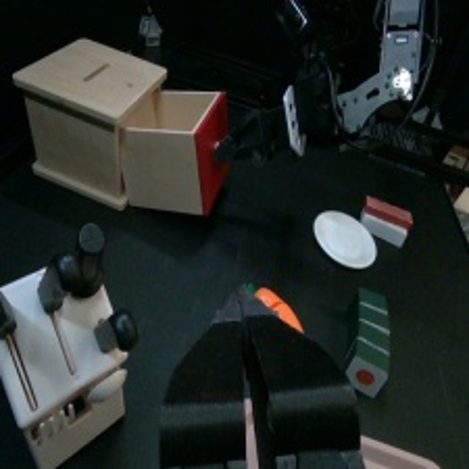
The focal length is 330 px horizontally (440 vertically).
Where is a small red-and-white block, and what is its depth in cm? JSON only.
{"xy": [388, 217], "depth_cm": 47.9}
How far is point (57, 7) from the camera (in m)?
0.50
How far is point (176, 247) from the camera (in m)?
0.41
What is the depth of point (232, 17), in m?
0.75
